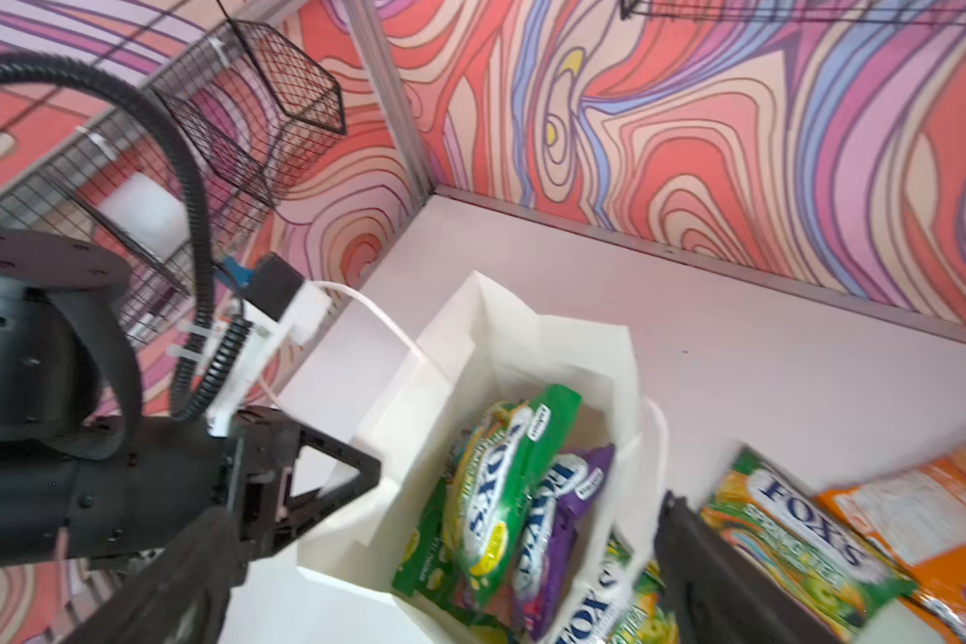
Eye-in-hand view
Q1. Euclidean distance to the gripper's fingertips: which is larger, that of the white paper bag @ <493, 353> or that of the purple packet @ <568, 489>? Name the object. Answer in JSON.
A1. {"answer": "white paper bag"}

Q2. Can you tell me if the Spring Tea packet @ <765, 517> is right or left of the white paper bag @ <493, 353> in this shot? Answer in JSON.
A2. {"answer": "right"}

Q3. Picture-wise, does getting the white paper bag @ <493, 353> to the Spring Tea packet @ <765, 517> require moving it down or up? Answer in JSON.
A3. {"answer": "down"}

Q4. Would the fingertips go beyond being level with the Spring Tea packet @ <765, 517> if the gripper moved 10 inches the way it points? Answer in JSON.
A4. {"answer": true}

